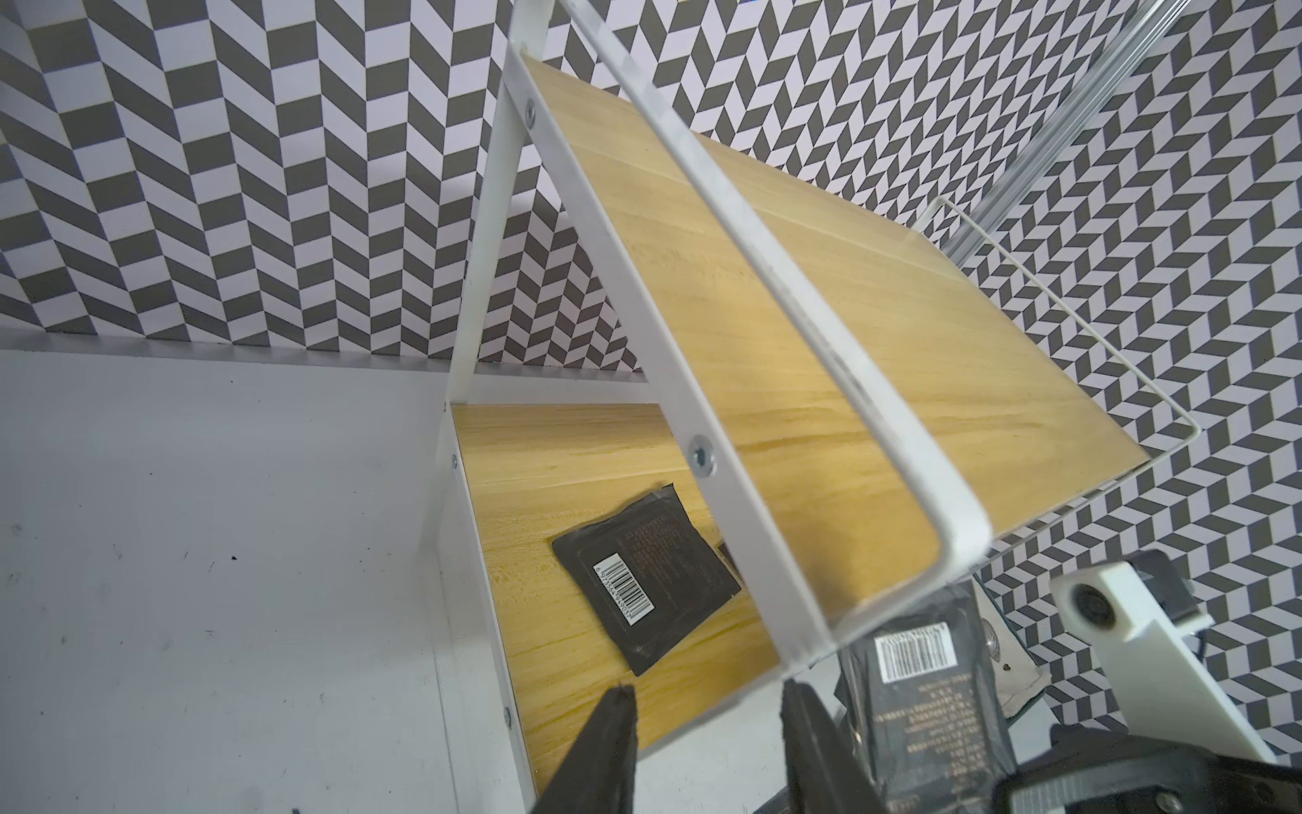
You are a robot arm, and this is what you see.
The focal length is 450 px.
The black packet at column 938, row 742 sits 19.0 cm from the camera.
